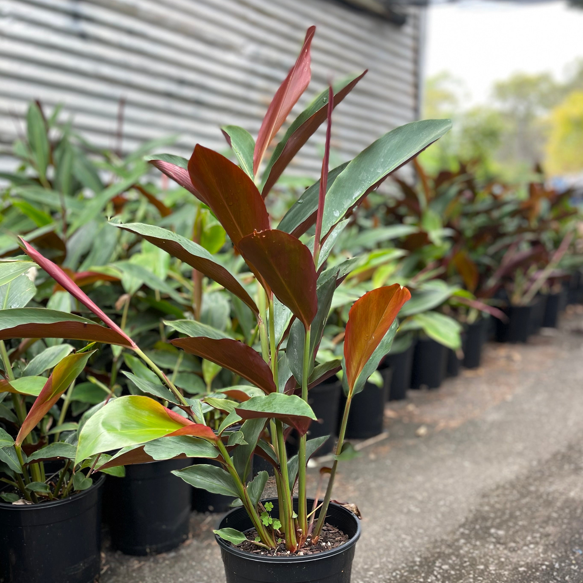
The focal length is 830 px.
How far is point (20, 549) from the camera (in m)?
1.41
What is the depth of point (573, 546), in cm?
163.6
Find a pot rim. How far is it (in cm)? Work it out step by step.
Location: (291, 560)
Opposite edges: (221, 546), (358, 537)
Apparent span = √((358 - 221)² + (546 - 537)²) = 137 px
Physical span ≈ 19.3 cm
Depth = focal length · physical span / apparent span = 830 · 19.3 / 137 = 116.9 cm
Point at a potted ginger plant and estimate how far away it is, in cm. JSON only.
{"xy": [271, 379], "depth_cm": 112.7}
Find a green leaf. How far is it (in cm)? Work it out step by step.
Location: (376, 166)
Opposite edges: (285, 215), (447, 118)
Apparent span = √((447 - 285)² + (215 - 118)²) = 189 px
Physical span ≈ 25.3 cm
Depth = focal length · physical span / apparent span = 830 · 25.3 / 189 = 111.1 cm
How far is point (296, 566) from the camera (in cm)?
116.6
